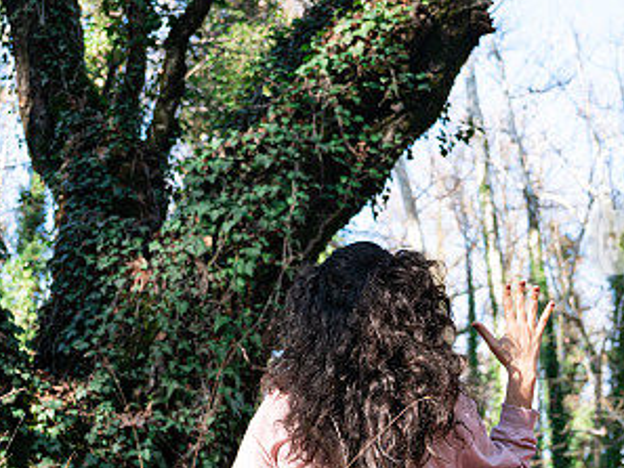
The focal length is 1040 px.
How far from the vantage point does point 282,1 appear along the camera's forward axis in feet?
62.6

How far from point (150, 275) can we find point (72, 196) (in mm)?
1347

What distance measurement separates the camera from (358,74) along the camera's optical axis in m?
6.81

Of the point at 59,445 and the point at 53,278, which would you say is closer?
the point at 59,445

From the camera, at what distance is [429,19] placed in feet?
22.9

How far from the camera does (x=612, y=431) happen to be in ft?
54.3

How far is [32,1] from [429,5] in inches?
137

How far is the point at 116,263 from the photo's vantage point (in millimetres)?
6782

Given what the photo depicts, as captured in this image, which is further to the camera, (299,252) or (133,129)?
(133,129)

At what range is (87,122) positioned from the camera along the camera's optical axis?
780cm

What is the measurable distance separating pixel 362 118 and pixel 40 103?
2.91 meters

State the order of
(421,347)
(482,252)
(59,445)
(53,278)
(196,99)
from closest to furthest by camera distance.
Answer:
(421,347) → (59,445) → (53,278) → (196,99) → (482,252)

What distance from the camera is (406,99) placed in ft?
22.8

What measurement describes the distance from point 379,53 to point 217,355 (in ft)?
7.33

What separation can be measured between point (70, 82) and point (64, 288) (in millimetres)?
2023

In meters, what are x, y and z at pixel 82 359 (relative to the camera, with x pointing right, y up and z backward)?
(-1.47, -0.81, -6.54)

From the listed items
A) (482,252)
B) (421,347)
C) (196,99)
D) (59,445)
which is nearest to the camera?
(421,347)

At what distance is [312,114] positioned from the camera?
6.74 metres

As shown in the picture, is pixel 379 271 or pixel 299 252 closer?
pixel 379 271

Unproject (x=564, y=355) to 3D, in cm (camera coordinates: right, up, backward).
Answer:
(445, -217, -1888)

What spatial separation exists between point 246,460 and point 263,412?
0.52 feet

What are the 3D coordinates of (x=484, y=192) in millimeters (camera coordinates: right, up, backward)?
(3307, 812, -20497)

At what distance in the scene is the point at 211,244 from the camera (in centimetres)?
642
